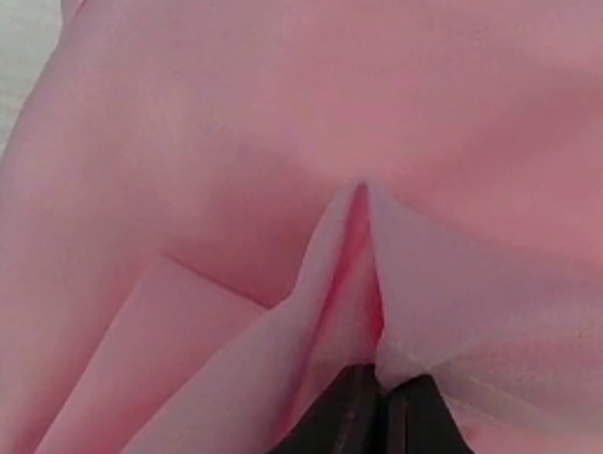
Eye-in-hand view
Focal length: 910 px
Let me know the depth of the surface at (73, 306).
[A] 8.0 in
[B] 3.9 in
A
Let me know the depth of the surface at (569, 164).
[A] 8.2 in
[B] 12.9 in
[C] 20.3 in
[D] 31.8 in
A
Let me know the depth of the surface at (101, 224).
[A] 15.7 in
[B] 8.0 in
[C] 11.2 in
B
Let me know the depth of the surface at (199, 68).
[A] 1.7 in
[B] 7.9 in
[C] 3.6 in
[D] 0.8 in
B
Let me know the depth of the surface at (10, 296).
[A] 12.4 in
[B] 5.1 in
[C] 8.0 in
C
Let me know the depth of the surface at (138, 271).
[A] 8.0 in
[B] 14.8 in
A
